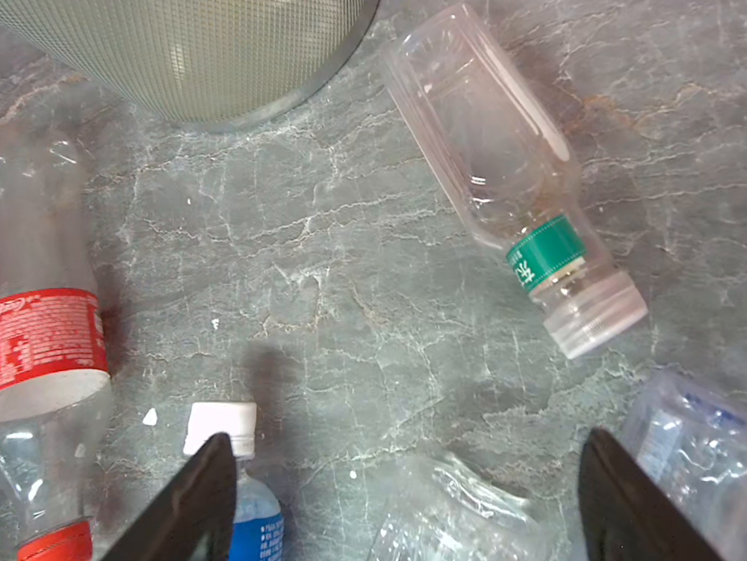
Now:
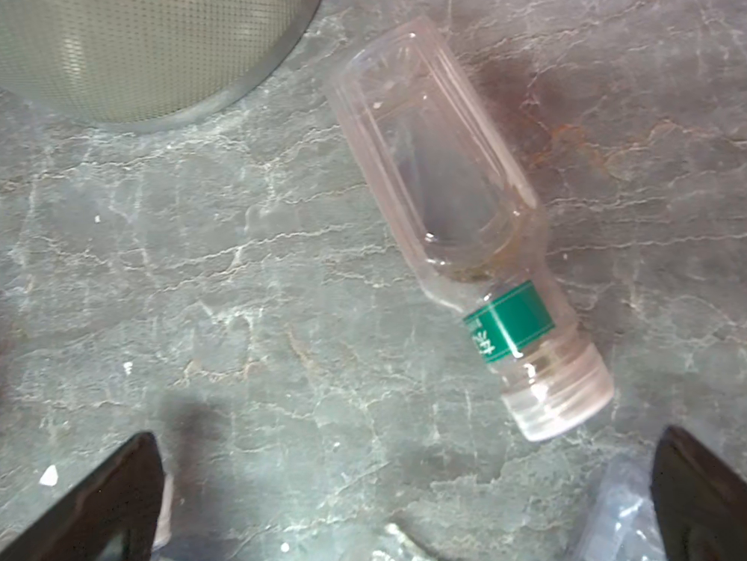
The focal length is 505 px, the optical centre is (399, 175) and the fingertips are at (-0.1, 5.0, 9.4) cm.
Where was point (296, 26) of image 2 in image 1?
[355, 31]
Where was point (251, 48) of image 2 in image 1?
[318, 51]
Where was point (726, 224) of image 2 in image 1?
out of view
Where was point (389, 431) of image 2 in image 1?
[444, 370]
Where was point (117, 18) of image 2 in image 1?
[210, 30]
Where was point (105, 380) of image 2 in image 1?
[196, 335]
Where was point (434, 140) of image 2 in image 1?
[477, 103]
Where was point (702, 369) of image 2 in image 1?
[738, 304]
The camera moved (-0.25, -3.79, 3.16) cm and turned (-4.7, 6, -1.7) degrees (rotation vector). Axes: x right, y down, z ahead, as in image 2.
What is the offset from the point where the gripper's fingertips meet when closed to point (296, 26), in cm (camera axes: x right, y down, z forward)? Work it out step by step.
Same point in image 1: (355, 31)
Lens distortion: small
With the camera's turn undone = (355, 31) rotated by (4.7, -6, 1.7) degrees = (304, -20)
Parallax in y = -20 - 26 = -46 px
Pixels from centre = -20 - 175 = -195 px
Depth = (focal length × move down - pixels from centre × move ahead) / parallax = (505 × (-3.79) - (-195) × 3.16) / (-46) = (-1913.95 - (-616.2)) / (-46) = -1297.75 / (-46) = 28.2 cm
Right of the camera ≈ -5.8 cm
Down from the camera ≈ -7.8 cm
Offset = (right, down, depth) - fingertips = (-5.8, -7.8, 28.2) - (-0.1, 5.0, 9.4) = (-5.7, -12.8, 18.8) cm
If I closed now, would that point be between the fingertips? no
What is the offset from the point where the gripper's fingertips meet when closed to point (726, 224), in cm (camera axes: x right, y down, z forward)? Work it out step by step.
Same point in image 1: out of view, so can't triangulate
Depth ≈ 22.7 cm
Right of the camera = (x - centre x) × depth / focal length = (726 - 399) × 22.7 / 505 = 14.7 cm
Down from the camera = (y - centre y) × depth / focal length = (224 - 175) × 22.7 / 505 = 2.2 cm
Offset = (right, down, depth) - fingertips = (14.7, 2.2, 22.7) - (-0.1, 5.0, 9.4) = (14.8, -2.8, 13.3) cm
If I closed now, would that point be between the fingertips? no
